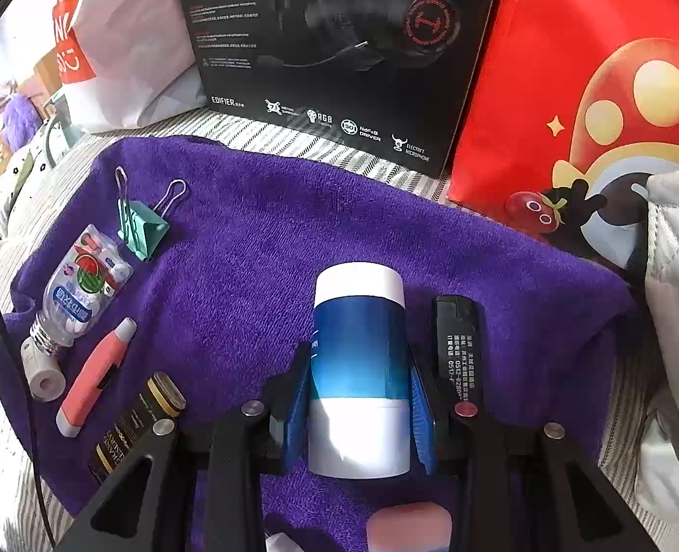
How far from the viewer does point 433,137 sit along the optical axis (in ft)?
0.503

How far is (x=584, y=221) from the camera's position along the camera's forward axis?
0.112 meters

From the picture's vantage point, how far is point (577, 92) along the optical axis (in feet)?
0.237

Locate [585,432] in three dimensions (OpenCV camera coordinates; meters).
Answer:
(0.100, 0.066, 0.080)

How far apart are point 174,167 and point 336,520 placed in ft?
0.683

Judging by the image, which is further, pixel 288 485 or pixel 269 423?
pixel 288 485

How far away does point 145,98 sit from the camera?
0.620 feet

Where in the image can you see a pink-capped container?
[407,538]

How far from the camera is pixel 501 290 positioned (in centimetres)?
12.4

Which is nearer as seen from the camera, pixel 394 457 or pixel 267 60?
pixel 394 457

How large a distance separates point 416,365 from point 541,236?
0.108 m

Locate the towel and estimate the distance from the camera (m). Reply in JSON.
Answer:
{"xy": [255, 246], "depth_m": 0.152}

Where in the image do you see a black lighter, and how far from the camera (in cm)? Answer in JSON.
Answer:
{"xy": [455, 337], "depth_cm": 11.7}

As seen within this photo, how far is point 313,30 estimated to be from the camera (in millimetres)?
124

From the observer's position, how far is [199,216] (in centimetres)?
16.2

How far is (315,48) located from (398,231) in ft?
0.385

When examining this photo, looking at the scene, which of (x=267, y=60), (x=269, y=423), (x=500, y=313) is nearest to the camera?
(x=269, y=423)

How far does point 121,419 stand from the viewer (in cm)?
10.4

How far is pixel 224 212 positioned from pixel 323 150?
0.268ft

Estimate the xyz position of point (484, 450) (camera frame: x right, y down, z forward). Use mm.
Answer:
(35, 44, 59)
